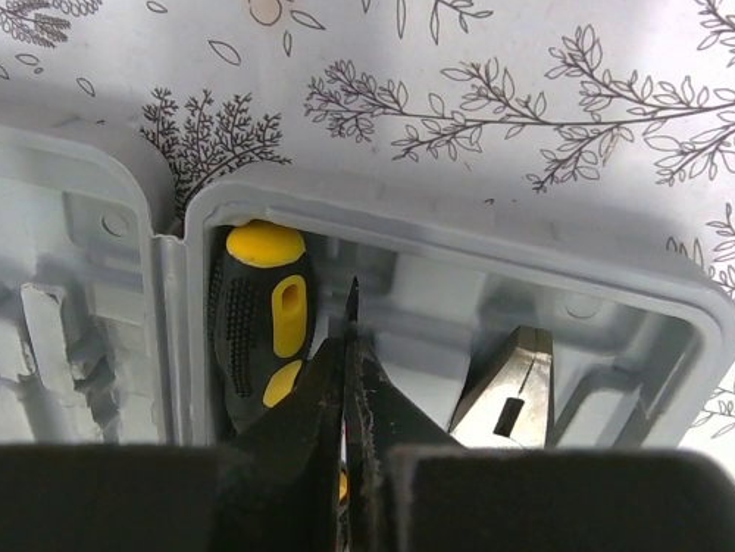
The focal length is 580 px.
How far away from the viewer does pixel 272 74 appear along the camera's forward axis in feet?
0.423

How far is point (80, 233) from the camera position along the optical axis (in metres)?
0.161

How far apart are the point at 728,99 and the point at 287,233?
9.5 cm

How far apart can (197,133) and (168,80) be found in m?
0.014

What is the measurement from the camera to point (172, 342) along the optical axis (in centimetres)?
15.3

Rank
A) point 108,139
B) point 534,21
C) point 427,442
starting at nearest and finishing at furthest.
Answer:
1. point 427,442
2. point 534,21
3. point 108,139

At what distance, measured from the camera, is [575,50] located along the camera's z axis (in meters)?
0.114

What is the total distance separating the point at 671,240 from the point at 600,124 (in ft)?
0.108

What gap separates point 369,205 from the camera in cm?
12.6

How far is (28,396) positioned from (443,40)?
174mm

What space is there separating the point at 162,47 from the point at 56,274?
0.079 meters

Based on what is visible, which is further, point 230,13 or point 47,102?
point 47,102

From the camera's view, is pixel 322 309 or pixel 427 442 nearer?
pixel 427 442

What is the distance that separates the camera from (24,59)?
139 millimetres

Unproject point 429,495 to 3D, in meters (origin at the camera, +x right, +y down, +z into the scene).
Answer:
(0.003, 0.012, 0.032)

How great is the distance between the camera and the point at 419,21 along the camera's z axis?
0.117m

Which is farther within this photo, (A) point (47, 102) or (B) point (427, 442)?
(A) point (47, 102)

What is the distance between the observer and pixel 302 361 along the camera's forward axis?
149mm

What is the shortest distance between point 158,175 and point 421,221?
0.069 meters

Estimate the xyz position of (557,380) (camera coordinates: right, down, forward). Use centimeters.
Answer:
(4.9, 2.7, 15.0)

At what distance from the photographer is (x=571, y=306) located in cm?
14.2

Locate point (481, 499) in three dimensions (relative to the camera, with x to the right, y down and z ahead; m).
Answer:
(0.006, 0.012, 0.032)

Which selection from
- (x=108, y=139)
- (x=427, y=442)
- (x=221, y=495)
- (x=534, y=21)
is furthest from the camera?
(x=108, y=139)
